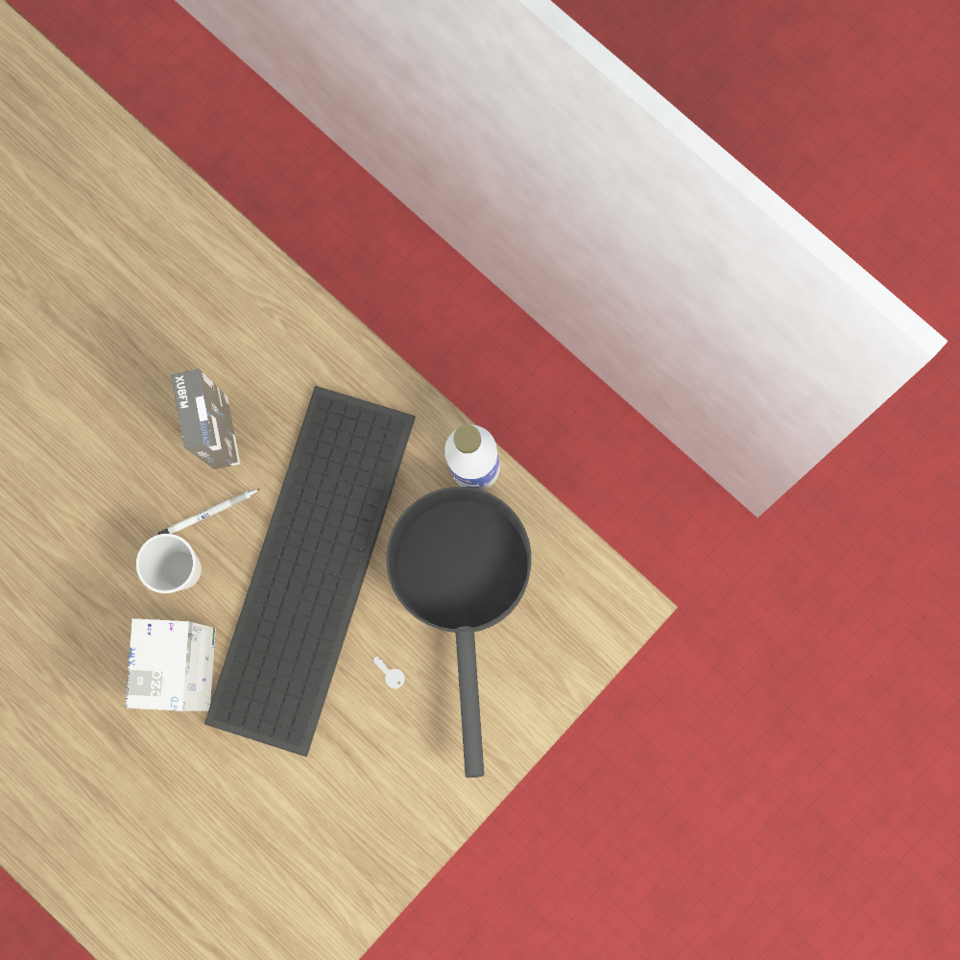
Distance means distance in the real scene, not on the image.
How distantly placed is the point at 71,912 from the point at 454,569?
61.6cm

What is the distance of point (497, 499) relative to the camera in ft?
6.642

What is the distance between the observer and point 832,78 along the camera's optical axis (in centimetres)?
291.4

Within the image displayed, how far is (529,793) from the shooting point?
277.5cm

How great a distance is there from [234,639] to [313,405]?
0.302 m

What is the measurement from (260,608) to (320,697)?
130mm

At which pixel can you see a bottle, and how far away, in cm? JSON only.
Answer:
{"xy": [472, 457], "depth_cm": 194.1}

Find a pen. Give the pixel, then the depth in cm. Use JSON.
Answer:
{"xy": [208, 512], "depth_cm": 212.3}

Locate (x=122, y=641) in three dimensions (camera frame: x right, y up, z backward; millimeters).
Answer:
(-437, -198, -2115)

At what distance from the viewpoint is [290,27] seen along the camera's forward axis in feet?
8.031

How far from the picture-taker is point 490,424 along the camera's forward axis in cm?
285.7

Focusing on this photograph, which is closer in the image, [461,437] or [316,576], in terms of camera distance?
[461,437]

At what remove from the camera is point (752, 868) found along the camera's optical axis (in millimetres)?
2747

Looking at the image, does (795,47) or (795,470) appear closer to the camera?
(795,470)

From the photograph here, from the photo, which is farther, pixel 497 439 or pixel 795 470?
pixel 497 439

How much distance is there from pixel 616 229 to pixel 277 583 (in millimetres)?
587

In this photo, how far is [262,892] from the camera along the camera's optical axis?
2.068m

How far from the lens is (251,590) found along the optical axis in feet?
6.899

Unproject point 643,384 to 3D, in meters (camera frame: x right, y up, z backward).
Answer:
(0.249, 0.145, -2.630)
